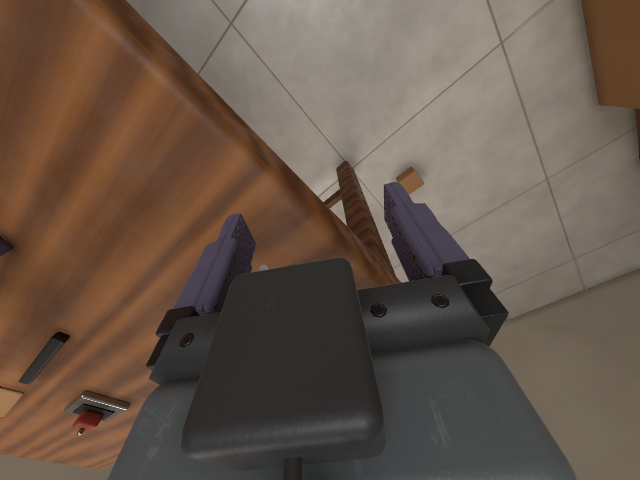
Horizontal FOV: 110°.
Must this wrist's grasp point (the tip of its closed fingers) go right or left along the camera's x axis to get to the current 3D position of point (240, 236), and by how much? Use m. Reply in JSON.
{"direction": "left", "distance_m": 0.047}

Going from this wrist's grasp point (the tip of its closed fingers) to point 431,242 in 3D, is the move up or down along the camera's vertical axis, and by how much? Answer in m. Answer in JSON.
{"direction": "down", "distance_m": 0.018}

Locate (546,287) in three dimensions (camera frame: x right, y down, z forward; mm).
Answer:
(1404, 295, 1408)

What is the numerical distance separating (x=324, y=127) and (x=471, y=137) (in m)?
0.59

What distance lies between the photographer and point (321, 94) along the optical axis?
0.82m

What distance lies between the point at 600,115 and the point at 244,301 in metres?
1.45

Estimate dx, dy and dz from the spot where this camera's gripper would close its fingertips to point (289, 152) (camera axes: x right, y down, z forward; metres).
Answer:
(-0.123, -0.346, 0.783)

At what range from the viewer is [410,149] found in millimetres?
936

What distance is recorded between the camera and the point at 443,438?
0.04m

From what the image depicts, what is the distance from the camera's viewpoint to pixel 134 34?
0.15 meters

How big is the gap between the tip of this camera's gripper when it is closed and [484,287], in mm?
105

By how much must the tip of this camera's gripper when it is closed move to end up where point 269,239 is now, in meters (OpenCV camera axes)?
(-0.050, 0.016, 0.085)

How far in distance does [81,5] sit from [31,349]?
0.50m

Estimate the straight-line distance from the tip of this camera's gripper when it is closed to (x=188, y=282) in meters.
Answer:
0.09

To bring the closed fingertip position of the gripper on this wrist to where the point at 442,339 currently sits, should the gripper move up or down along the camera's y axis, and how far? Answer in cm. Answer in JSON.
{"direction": "down", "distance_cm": 4.2}

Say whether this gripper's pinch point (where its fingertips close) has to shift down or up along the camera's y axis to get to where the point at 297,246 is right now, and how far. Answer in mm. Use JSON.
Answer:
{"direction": "down", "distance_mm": 24}

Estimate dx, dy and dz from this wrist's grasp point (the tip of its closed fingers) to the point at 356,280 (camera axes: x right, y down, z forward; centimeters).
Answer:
(4.8, 6.6, 12.1)

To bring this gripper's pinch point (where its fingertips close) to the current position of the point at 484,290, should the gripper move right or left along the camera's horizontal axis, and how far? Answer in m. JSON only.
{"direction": "right", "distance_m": 0.059}

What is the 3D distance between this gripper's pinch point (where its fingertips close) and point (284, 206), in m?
0.07

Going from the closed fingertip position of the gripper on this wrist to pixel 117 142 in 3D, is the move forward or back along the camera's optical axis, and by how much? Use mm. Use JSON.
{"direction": "forward", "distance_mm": 29}
